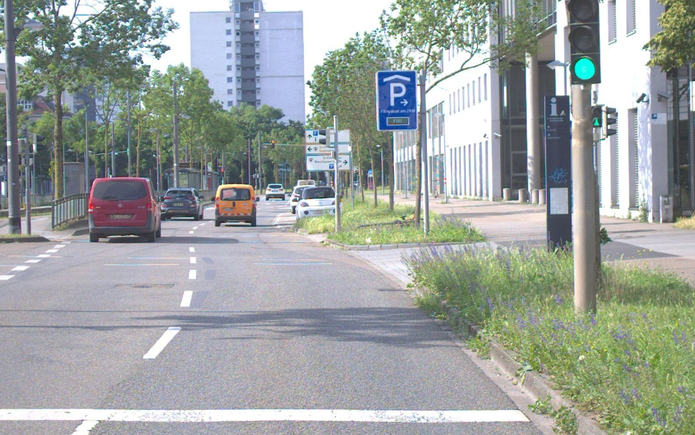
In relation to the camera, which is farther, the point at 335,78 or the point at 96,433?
the point at 335,78

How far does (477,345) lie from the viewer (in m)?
14.6

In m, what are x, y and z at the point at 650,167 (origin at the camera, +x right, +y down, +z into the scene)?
(8.88, -1.44, 44.52)

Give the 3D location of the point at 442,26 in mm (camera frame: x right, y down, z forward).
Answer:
(2550, -5106, 40850)

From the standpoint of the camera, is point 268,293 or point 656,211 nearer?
point 268,293

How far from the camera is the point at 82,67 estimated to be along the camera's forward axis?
50.8 m

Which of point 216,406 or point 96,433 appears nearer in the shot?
point 96,433

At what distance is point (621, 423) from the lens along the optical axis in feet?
29.0

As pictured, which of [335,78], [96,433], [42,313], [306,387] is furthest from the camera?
[335,78]

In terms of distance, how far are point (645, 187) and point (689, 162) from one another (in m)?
2.91

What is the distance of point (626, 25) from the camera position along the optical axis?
47065mm

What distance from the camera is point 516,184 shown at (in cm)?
7817

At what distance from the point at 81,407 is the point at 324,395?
70.1 inches

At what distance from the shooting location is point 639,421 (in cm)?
846

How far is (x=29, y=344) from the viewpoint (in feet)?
48.4

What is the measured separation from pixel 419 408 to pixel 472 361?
9.65 feet

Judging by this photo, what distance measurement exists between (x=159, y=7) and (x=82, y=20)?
4798 mm

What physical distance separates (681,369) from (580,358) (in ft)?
3.55

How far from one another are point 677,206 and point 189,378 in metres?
31.0

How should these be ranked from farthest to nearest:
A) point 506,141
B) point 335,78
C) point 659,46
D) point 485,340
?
point 506,141 > point 335,78 > point 659,46 > point 485,340

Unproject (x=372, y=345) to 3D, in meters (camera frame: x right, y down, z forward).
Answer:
(0.24, 1.23, 14.65)

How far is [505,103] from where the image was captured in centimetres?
7679

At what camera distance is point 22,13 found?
5139 cm
